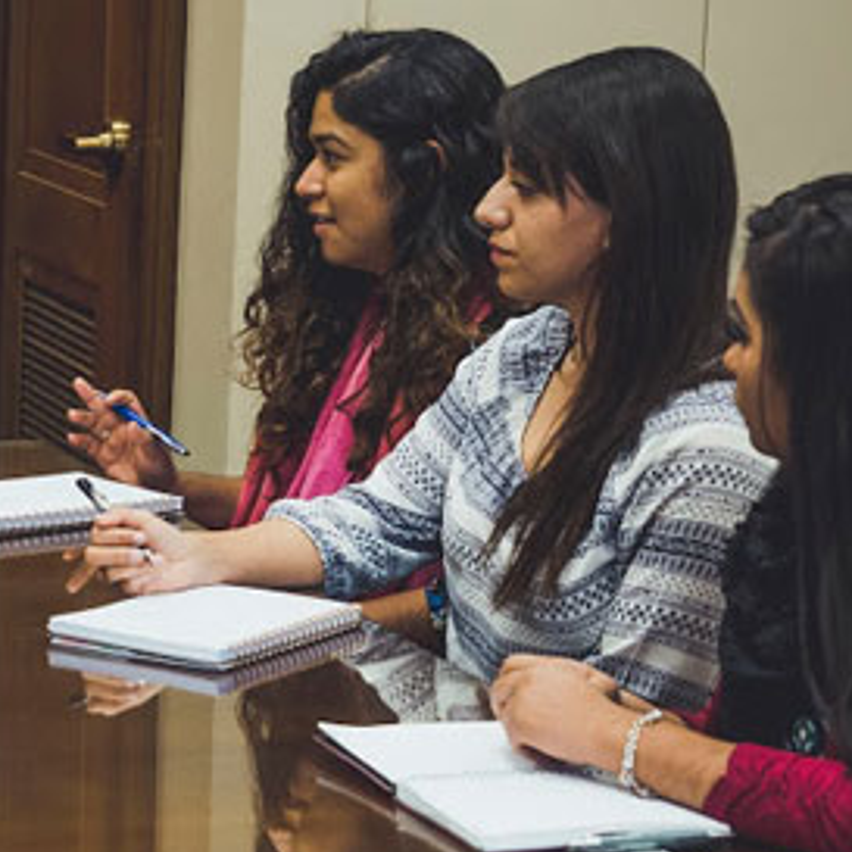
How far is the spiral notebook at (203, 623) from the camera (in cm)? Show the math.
Edge pixels: (46, 625), (360, 625)
Real size ≈ 27.9 cm
Size in the image = 360 − 46 = 314 px
Focal length ≈ 2770 px
Distance from the camera = focal length × real size / size in the image = 2770 × 27.9 / 314 = 246.1 cm
